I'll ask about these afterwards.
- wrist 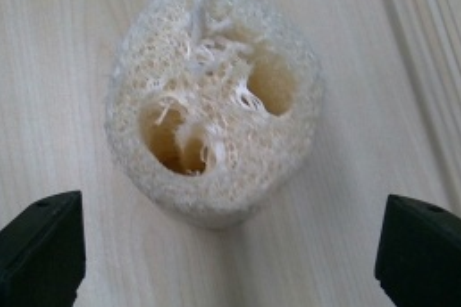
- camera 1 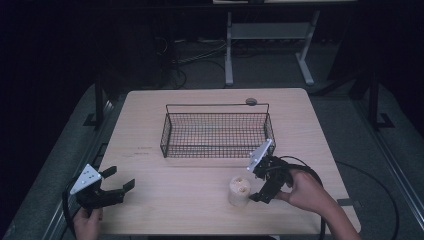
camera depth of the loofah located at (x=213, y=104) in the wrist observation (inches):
4.2
